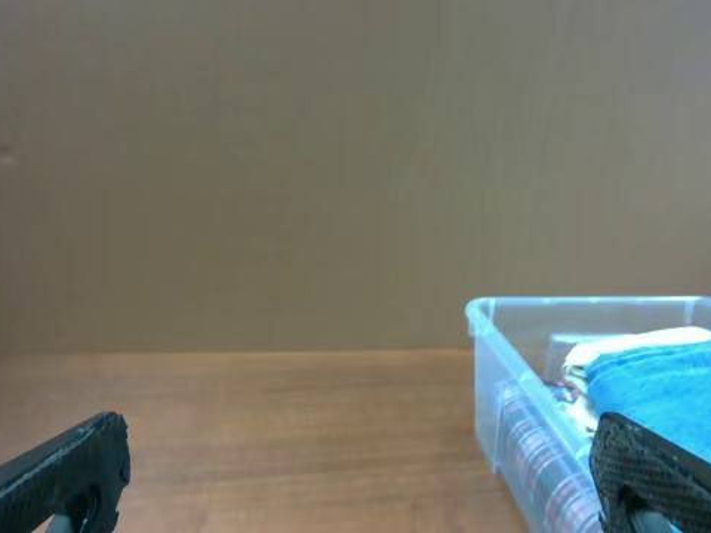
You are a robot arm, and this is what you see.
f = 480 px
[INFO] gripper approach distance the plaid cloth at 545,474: 16.8 centimeters
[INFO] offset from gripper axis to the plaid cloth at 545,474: right by 12.8 centimeters / down by 20.6 centimeters
